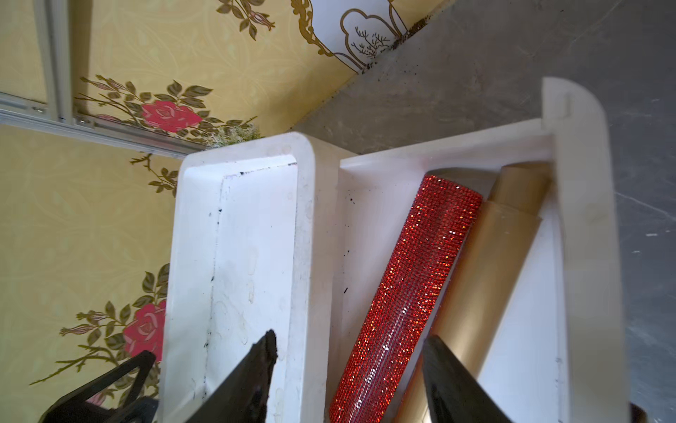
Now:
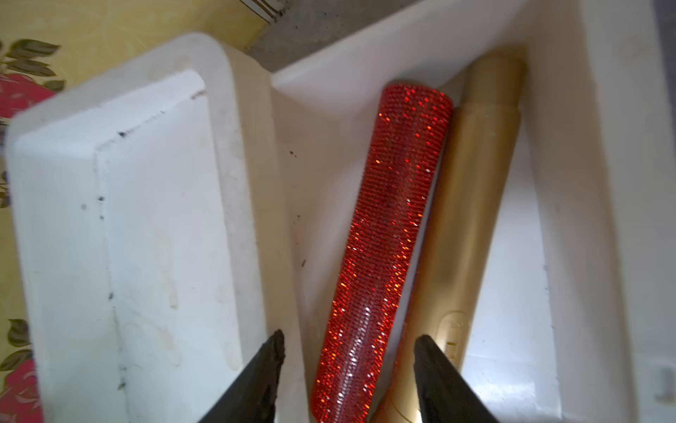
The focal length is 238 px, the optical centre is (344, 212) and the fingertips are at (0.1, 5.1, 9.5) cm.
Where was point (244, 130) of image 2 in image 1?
[315, 201]
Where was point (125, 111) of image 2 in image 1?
[247, 164]
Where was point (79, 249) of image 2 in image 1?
[205, 244]
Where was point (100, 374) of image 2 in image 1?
[195, 332]
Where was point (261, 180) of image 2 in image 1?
[318, 233]
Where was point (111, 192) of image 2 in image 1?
[227, 208]
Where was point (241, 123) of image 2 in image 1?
[314, 196]
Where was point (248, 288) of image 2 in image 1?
[299, 307]
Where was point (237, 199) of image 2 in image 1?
[303, 245]
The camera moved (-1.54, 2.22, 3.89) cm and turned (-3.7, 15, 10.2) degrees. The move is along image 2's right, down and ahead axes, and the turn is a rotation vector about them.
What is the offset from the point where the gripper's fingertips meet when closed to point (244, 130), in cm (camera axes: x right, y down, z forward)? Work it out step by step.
Same point in image 1: (315, 201)
Lens distortion: small
Corrected for the turn = (315, 201) rotated by (3.7, -15, -10.2) degrees = (245, 196)
Shift in y = 196 - 130 = 66 px
Pixels from centre = 196 - 212 = -16 px
Depth = (focal length × move down - pixels from centre × move ahead) / shift = (238 × 2.22 - (-16) × 3.89) / 66 = (528.36 - (-62.24)) / 66 = 590.6 / 66 = 8.9 cm
Right of the camera ≈ -3.8 cm
Down from the camera ≈ -2.9 cm
Offset = (right, down, depth) - fingertips = (-3.8, -2.9, 8.9) - (0.1, 5.1, 9.5) = (-3.9, -8.0, -0.6) cm
Is that point where the fingertips would close? no
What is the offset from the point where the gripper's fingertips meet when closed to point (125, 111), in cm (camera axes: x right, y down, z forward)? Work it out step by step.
Same point in image 1: (247, 164)
Lens distortion: small
Corrected for the turn = (247, 164) rotated by (3.7, -15, -10.2) degrees = (151, 166)
Shift in y = 166 - 111 = 55 px
Pixels from centre = 166 - 212 = -46 px
Depth = (focal length × move down - pixels from centre × move ahead) / shift = (238 × 2.22 - (-46) × 3.89) / 55 = (528.36 - (-178.94)) / 55 = 707.3 / 55 = 12.9 cm
Right of the camera ≈ -12.0 cm
Down from the camera ≈ -5.1 cm
Offset = (right, down, depth) - fingertips = (-12.0, -5.1, 12.9) - (0.1, 5.1, 9.5) = (-12.1, -10.2, 3.4) cm
Is that point where the fingertips would close? no
